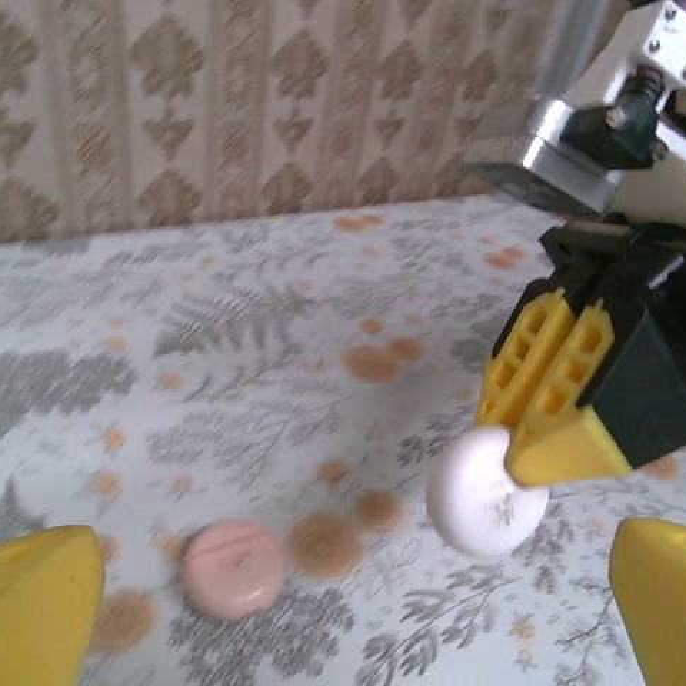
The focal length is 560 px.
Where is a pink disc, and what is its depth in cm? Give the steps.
Position in the image: (230, 568)
Edges: (182, 581), (286, 558)
Span in pixels = √((286 - 182)² + (581 - 558)²) = 107 px
Actual span ≈ 5.0 cm
Depth = focal length · actual span / span in pixels = 560 · 5.0 / 107 = 26.2 cm
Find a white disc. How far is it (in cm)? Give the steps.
Position in the image: (483, 493)
Edges: (450, 447), (517, 547)
Span in pixels = √((517 - 450)² + (547 - 447)²) = 120 px
Actual span ≈ 4.4 cm
Depth = focal length · actual span / span in pixels = 560 · 4.4 / 120 = 20.5 cm
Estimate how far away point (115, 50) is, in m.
0.472
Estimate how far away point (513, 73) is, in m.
0.770
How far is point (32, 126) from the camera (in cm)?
46.7
